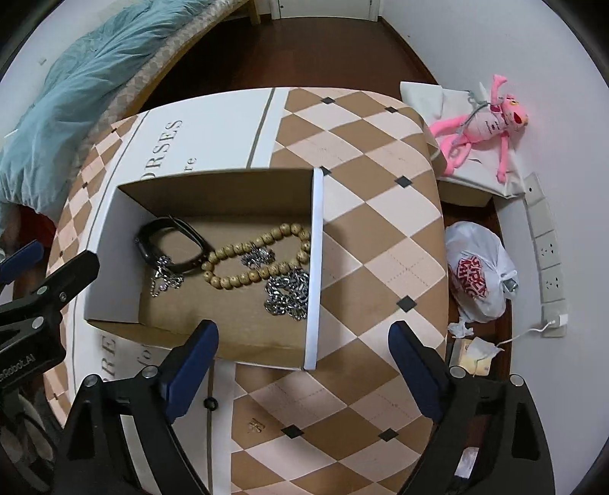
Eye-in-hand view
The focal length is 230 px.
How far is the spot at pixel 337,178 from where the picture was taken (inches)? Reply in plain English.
Relative to the camera, the spot at pixel 337,178 sits at a depth of 8.6 in.
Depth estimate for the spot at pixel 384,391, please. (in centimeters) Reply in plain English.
In this image, the depth of the spot at pixel 384,391 is roughly 16.5 cm.
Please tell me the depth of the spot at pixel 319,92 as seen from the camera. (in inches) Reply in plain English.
The camera is separated from the spot at pixel 319,92 by 10.1 in.
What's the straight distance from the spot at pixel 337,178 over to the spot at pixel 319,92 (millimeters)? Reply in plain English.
The segment joining the spot at pixel 337,178 and the spot at pixel 319,92 has a length of 150 mm.
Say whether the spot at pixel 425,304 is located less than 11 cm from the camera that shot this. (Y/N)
N
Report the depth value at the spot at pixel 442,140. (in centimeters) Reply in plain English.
The distance between the lens and the spot at pixel 442,140 is 51.0 cm.
